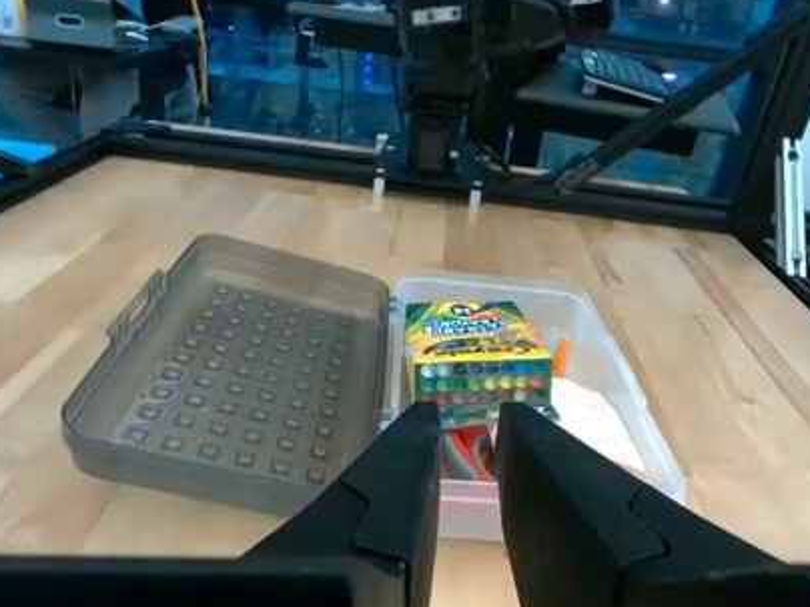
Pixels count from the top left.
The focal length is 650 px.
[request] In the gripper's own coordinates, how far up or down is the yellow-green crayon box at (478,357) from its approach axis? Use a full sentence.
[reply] The gripper's vertical error to the yellow-green crayon box at (478,357), expressed in its own frame, is 7.5 centimeters down.
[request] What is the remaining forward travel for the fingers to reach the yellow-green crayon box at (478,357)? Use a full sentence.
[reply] The yellow-green crayon box at (478,357) lies ahead of the gripper tips, along the gripper axis, by 21.1 centimeters.
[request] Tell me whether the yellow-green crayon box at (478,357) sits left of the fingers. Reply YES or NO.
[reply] NO
